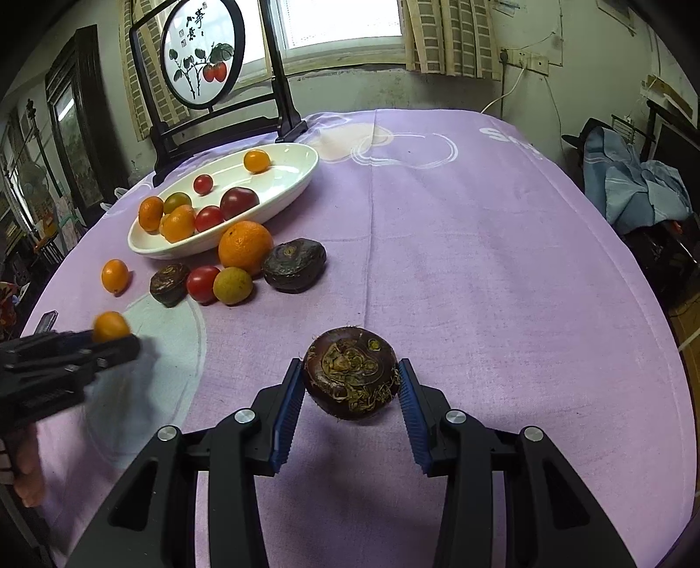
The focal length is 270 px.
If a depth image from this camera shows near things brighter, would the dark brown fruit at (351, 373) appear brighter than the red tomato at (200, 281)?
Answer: Yes.
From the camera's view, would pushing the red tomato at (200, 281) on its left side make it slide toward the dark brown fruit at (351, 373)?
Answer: Yes.
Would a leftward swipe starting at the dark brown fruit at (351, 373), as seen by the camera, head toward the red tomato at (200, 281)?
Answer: Yes.
